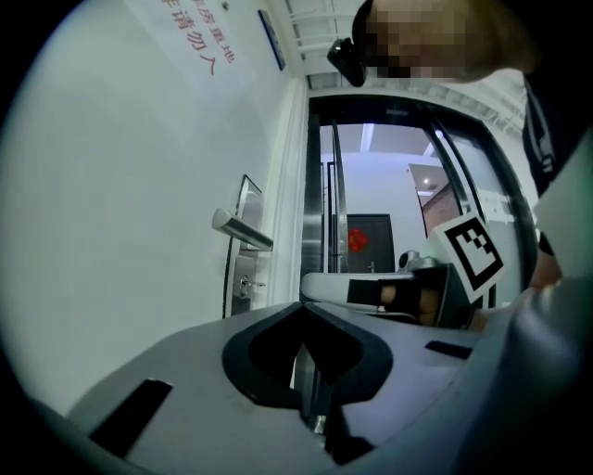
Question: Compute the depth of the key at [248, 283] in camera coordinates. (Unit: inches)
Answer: about 9.5 in

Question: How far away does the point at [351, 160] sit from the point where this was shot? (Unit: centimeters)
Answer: about 339.0 cm

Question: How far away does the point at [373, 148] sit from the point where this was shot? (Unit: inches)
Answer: about 127.5 in

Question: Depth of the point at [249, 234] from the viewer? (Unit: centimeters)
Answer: about 16.1 cm

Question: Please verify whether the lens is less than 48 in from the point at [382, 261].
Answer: no

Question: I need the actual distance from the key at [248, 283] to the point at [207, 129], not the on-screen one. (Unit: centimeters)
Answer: about 25.7 cm

